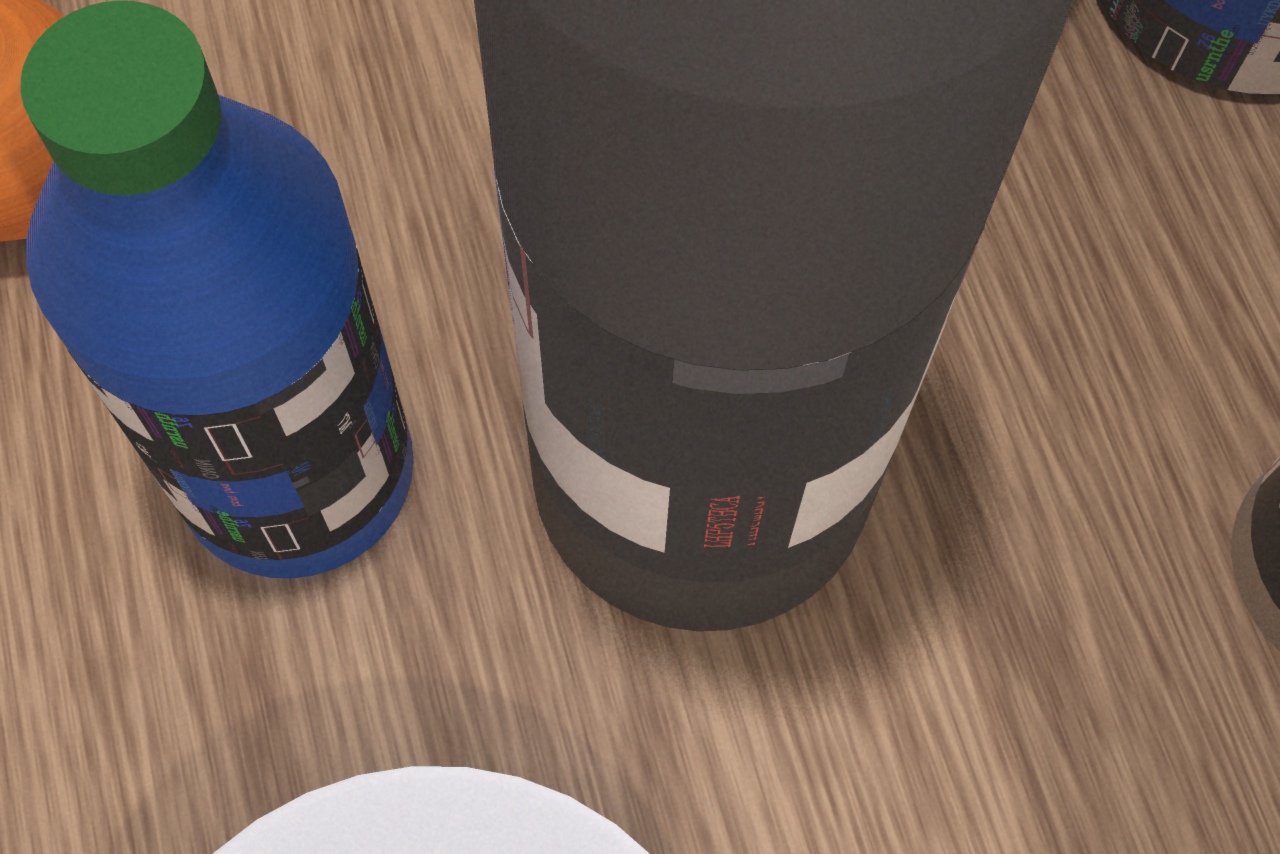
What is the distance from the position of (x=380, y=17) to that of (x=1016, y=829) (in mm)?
284

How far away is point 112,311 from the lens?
1.017 feet

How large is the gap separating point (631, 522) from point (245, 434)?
8.2cm

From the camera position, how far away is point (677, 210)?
9.44 inches

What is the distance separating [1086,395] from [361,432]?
7.63 inches

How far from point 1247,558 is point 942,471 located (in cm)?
7.8

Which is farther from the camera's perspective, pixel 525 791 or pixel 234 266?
pixel 525 791

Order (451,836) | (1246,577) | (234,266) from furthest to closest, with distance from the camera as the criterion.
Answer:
(1246,577), (451,836), (234,266)

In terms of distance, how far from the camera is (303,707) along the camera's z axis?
1.369 feet

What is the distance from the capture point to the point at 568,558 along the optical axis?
424 mm

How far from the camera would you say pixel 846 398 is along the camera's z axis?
0.304 meters

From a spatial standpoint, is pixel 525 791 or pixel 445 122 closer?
pixel 525 791

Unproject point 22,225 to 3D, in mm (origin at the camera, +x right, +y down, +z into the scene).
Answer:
(-158, -52, 438)

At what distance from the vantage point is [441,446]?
1.458ft

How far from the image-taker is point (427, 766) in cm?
41.2

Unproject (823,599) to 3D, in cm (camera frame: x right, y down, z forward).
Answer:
(4.6, 4.3, 43.0)

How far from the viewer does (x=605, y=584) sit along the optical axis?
416 millimetres

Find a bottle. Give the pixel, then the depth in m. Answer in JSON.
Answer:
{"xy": [212, 295], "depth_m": 0.309}
